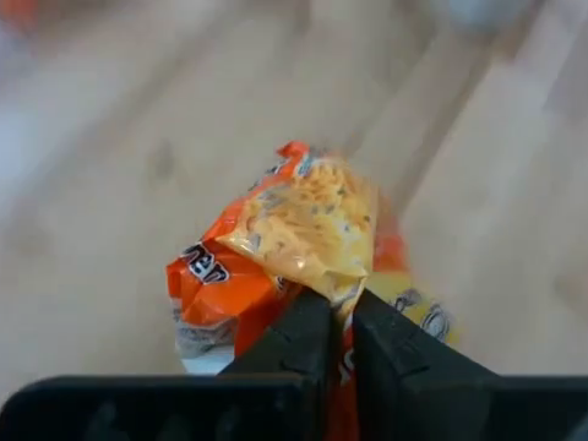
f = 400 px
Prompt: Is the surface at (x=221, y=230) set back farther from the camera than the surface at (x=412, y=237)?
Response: no

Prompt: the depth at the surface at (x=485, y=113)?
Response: 25.5 centimetres

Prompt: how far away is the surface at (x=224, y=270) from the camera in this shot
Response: 10.2 centimetres

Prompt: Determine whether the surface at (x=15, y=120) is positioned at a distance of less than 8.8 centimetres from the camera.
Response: no

